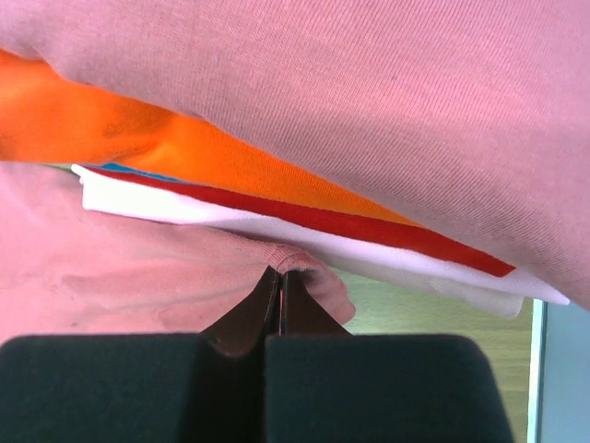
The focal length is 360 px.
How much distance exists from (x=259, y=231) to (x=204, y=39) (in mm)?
113

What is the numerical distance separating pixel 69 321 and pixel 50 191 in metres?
0.087

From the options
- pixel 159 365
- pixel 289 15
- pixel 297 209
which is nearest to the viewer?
pixel 159 365

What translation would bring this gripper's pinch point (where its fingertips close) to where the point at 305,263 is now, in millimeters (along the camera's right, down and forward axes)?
(9, -3, 1)

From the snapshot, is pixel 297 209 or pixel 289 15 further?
pixel 297 209

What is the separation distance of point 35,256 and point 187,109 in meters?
0.223

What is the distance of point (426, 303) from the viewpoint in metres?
0.246

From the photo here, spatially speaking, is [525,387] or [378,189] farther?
[525,387]

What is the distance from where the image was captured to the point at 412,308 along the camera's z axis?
246 mm

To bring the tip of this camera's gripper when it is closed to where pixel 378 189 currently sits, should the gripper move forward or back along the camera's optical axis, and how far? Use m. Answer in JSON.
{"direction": "back", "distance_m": 0.069}

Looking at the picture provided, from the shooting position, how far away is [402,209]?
0.277 ft

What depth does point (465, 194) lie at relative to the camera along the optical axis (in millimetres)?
75

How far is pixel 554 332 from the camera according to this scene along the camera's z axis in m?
0.244

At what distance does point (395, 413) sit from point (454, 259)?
137mm

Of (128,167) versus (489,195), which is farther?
(128,167)

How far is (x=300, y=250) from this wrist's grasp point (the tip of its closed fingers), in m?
0.019

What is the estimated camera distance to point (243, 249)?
0.187m

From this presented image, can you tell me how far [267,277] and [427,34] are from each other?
8.7 centimetres

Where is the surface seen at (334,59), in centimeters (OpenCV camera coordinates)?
(0.7, -3.1, 6.8)

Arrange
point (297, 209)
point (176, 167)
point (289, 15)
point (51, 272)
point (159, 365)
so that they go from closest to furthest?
point (159, 365) < point (289, 15) < point (176, 167) < point (297, 209) < point (51, 272)

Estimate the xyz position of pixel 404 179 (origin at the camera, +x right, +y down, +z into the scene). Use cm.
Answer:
(2.2, -0.9, 7.6)

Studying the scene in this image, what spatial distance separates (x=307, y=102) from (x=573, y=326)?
26.6cm

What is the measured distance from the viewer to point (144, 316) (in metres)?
0.228

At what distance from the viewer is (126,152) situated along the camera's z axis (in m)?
0.125

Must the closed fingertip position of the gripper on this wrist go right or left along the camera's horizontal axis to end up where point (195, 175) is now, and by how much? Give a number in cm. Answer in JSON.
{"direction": "left", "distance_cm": 3.0}

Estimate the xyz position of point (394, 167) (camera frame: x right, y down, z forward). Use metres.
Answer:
(0.020, -0.012, 0.075)

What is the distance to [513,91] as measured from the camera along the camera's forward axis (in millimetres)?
71
